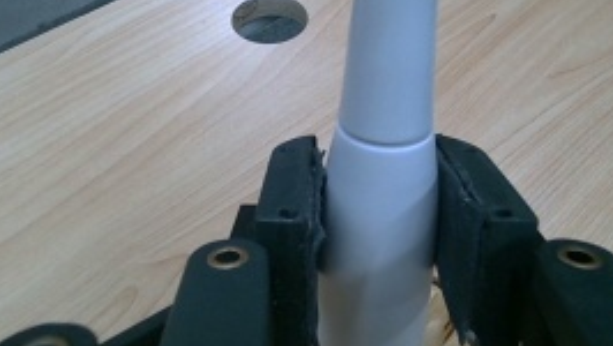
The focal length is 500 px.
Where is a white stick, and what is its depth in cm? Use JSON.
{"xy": [381, 185], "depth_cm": 8.7}
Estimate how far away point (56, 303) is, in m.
0.210
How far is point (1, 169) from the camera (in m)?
0.249
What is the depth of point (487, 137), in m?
0.267
